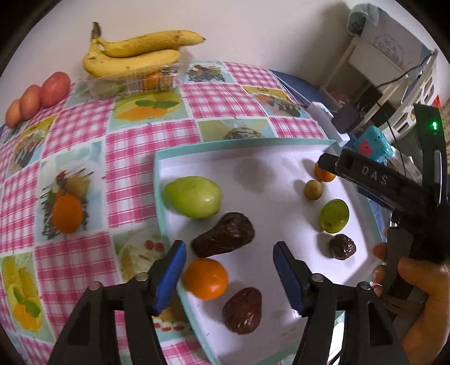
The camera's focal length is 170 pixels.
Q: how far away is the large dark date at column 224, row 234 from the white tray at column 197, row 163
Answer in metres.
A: My estimate is 0.107 metres.
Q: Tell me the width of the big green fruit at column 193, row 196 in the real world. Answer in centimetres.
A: Just about 3.8 centimetres.
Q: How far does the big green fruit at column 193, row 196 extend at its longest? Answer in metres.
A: Maybe 0.055 metres.
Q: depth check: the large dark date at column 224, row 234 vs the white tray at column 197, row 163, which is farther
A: The white tray.
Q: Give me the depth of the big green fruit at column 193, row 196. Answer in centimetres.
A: It's about 14.3 centimetres away.
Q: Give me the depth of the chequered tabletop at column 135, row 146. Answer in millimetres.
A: The depth is 184 millimetres.
